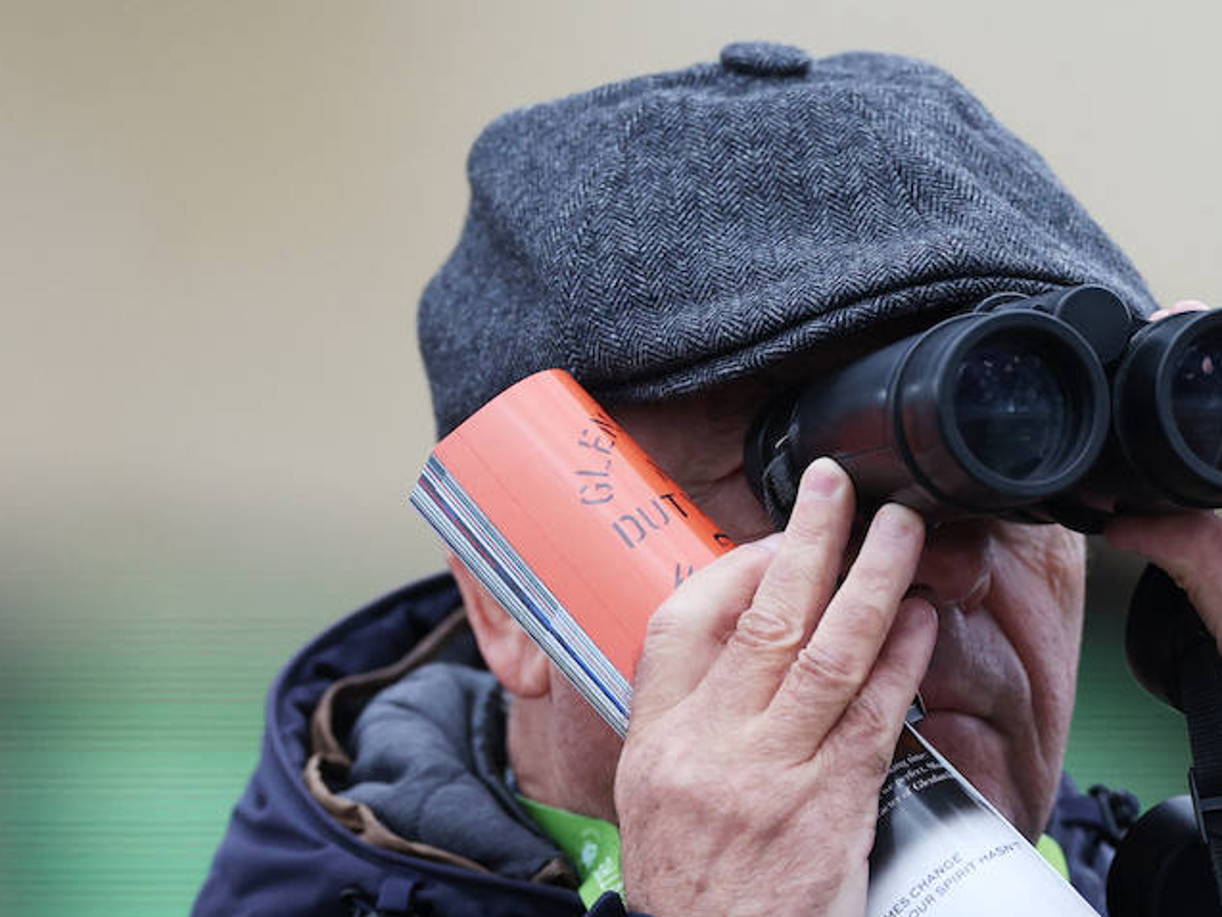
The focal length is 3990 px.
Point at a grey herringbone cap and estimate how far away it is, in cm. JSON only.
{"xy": [737, 227], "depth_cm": 138.5}
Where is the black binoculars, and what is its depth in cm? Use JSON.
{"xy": [1059, 411], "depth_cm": 128.6}
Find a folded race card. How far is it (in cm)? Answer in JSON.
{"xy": [591, 622], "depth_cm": 133.1}
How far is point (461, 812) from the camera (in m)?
1.43
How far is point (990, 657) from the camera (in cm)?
141.1
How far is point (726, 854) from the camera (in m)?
1.24
